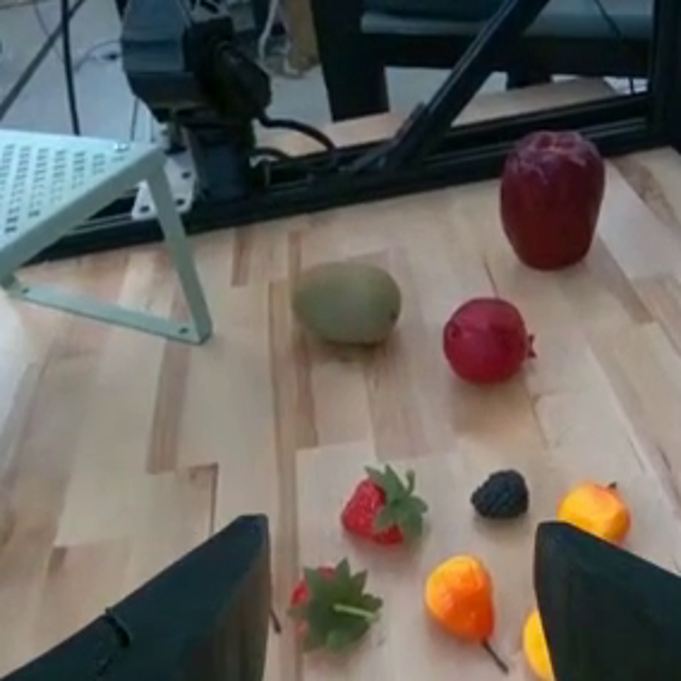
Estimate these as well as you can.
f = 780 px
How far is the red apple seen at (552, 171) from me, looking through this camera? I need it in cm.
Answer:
Roughly 47.4 cm from the viewpoint.
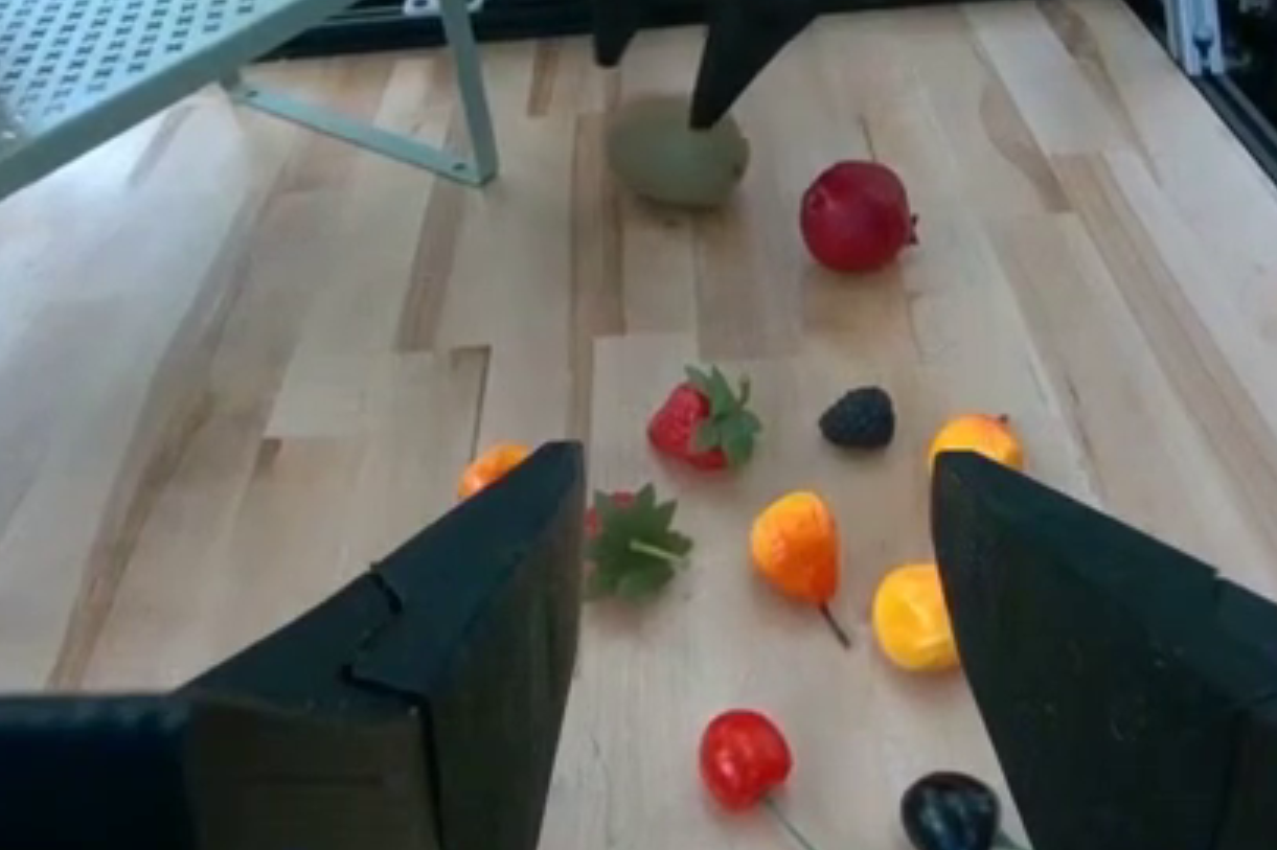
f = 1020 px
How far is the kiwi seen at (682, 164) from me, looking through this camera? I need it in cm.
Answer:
Roughly 46.7 cm from the viewpoint.
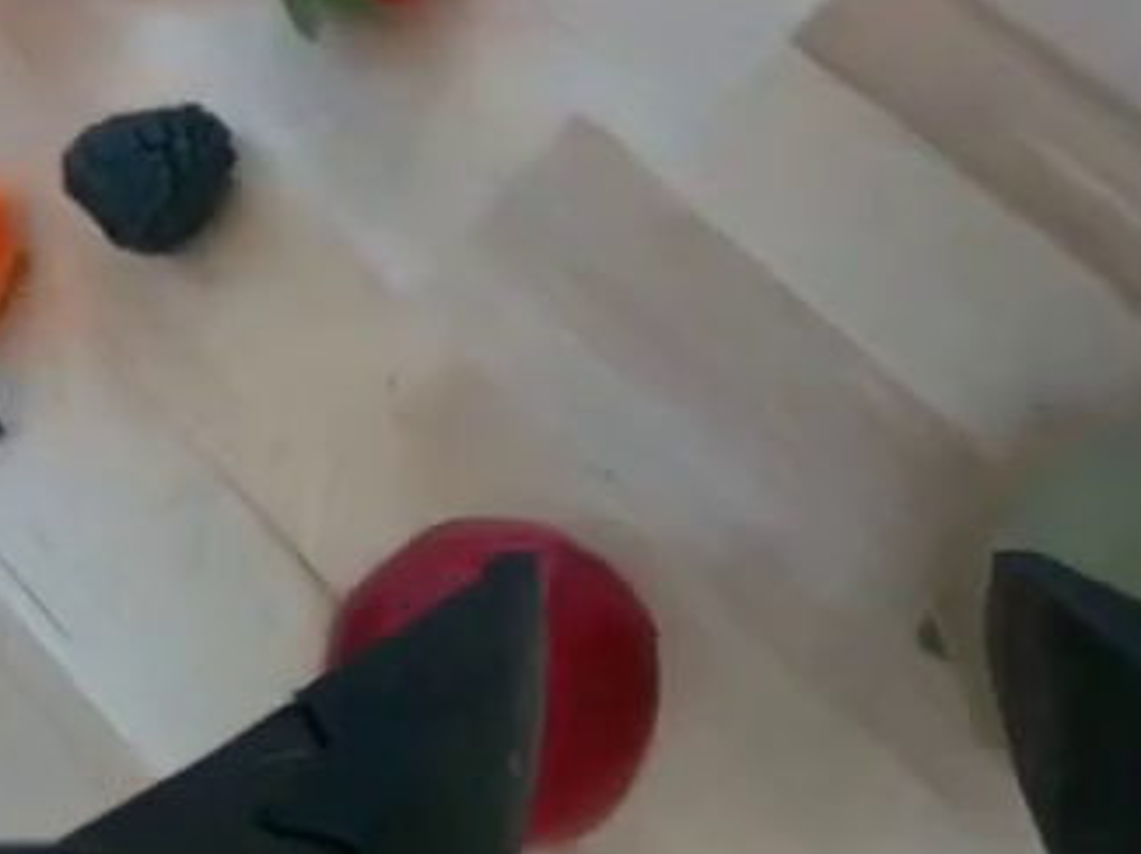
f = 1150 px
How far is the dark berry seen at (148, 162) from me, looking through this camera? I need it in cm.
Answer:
Roughly 18.7 cm from the viewpoint.
